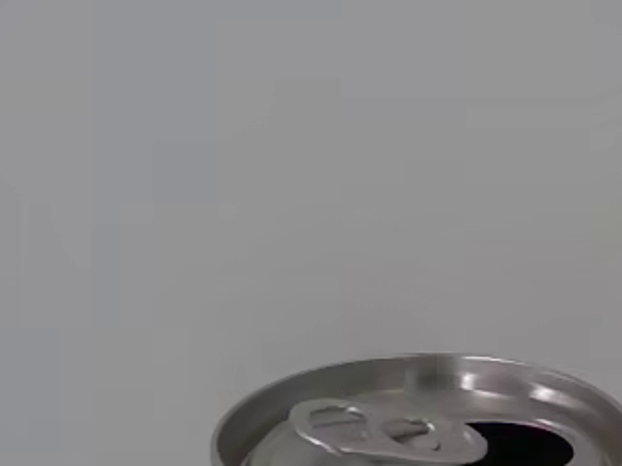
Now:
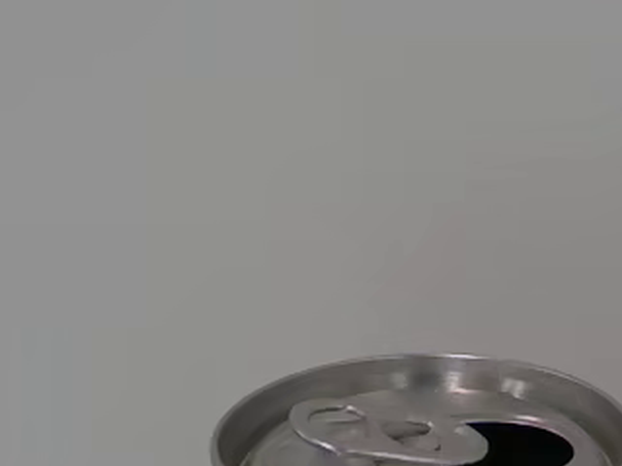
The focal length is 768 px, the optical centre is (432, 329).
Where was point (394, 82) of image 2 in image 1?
[193, 301]
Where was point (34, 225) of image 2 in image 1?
[24, 423]
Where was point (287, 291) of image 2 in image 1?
[172, 419]
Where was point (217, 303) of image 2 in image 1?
[138, 437]
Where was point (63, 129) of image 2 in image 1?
[31, 364]
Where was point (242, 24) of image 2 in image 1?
[114, 289]
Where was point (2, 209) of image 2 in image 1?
[3, 419]
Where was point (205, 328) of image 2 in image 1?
[135, 453]
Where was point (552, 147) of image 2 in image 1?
[270, 313]
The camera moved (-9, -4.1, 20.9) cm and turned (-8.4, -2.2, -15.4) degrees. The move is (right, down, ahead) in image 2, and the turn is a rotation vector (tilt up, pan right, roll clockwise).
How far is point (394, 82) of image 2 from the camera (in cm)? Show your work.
Same point in image 1: (193, 301)
Lens distortion: small
With the camera's turn undone = (193, 301) rotated by (8.4, 2.2, 15.4) degrees = (251, 129)
Disparity in x = 251 − 394 = -143 px
Pixels from centre = 251 − 432 = -181 px
Depth = (focal length × move right − pixels from centre × move ahead) ÷ disparity = (768 × (-9) − (-181) × 20.9) ÷ (-143) = (-6912 − (-3782.9)) ÷ (-143) = -3129.1 ÷ (-143) = 21.9 cm
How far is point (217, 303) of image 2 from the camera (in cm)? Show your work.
Same point in image 1: (138, 437)
Lens distortion: small
With the camera's turn undone = (138, 437) rotated by (8.4, 2.2, 15.4) degrees = (169, 248)
Disparity in y = 248 − 303 = -55 px
Pixels from centre = 248 − 329 = -81 px
Depth = (focal length × move down − pixels from centre × move ahead) ÷ disparity = (768 × (-4.1) − (-81) × 20.9) ÷ (-55) = (-3148.8 − (-1692.9)) ÷ (-55) = -1455.9 ÷ (-55) = 26.5 cm
